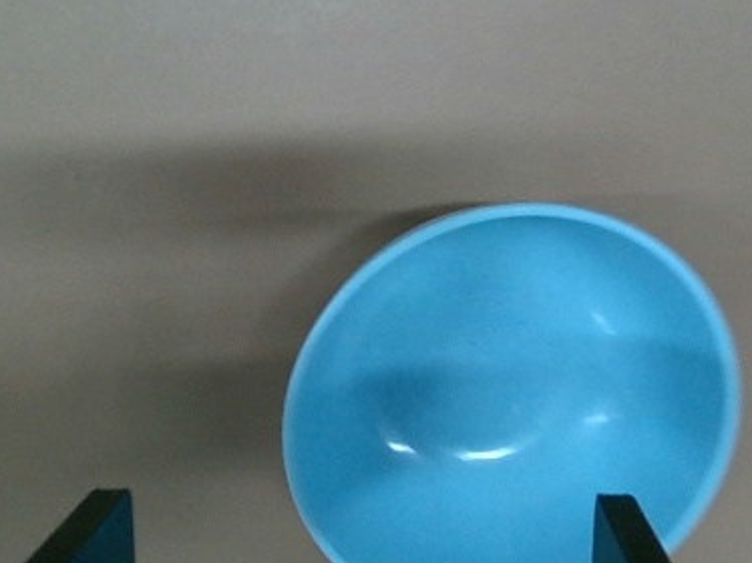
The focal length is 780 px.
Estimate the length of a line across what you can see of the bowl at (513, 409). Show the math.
Physical size ≈ 13.1 cm
Edges: (319, 544), (701, 280)
Size in the image = √((701 − 319)² + (544 − 280)²) = 464 px
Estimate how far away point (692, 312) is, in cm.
22.4
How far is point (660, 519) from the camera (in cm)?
24.7
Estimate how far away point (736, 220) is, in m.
0.273
